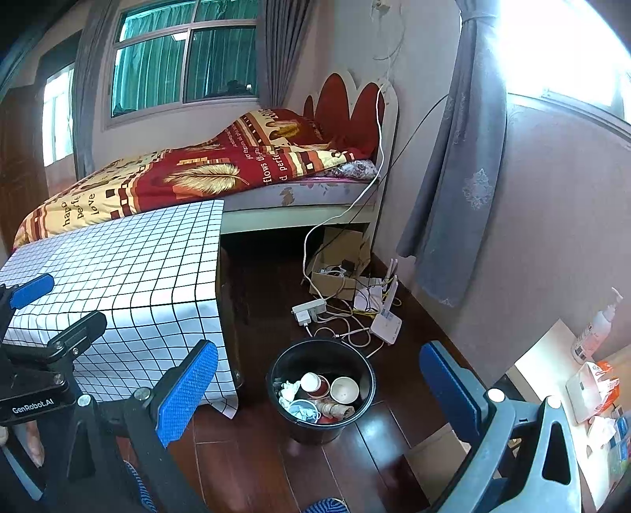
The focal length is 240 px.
Give the depth of the open cardboard box at x=339, y=260 relative to the camera. Give it in cm. Return JSON.

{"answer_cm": 126.4}

At what distance from the camera does the dark reddish wooden plank floor at x=355, y=454 appear, in cm? Return JSON.

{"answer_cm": 54.1}

depth check: the white power strip at x=310, y=309 vs the red scalloped headboard at x=343, y=108, which is farther
Return JSON.

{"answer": "red scalloped headboard"}

The red scalloped headboard at x=343, y=108 to the round black plastic bin at x=320, y=388, how far, in cm? Return JSON.

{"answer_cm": 147.2}

I need to know if the white router at x=387, y=325 is closer than 220cm to the camera. Return JSON.

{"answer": true}

i need the depth for the black grid at x=130, y=276
Give it in cm. Return JSON.

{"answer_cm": 41.6}

For this image, determine the depth of the spot at x=144, y=310. Give it in cm. Return JSON.

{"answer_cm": 35.7}

Along the viewing direction, how far away is the round black plastic bin at x=320, y=388, in cm? Return JSON.

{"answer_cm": 59.0}

